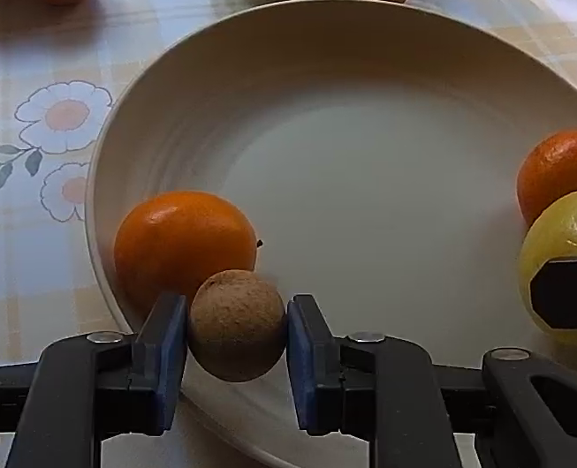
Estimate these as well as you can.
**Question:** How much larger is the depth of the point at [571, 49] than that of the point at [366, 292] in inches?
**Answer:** The point at [571, 49] is 3.9 inches farther back.

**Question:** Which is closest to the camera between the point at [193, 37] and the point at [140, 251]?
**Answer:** The closer one is the point at [140, 251].

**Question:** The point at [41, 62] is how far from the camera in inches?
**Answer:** Maybe 10.2 inches.

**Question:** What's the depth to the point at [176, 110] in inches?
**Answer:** Maybe 9.0 inches.

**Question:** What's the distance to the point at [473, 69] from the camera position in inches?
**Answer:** Roughly 10.4 inches from the viewpoint.

